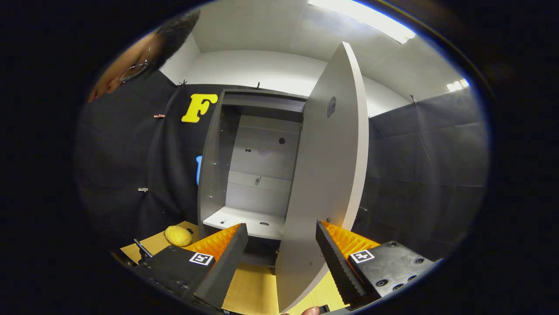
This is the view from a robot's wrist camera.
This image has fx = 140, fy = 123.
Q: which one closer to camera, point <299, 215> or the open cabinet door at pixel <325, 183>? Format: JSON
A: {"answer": "open cabinet door at pixel <325, 183>"}
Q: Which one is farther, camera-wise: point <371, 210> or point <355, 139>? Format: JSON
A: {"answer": "point <371, 210>"}
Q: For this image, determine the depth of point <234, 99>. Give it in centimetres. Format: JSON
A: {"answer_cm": 62.6}
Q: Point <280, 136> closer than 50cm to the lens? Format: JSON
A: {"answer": false}
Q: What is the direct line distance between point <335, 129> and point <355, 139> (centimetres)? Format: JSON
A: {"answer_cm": 7.3}
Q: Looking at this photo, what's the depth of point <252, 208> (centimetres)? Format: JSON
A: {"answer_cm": 95.4}
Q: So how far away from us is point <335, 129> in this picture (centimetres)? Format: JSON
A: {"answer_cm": 22.2}
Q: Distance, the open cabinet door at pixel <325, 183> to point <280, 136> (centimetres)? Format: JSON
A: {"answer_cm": 82.5}
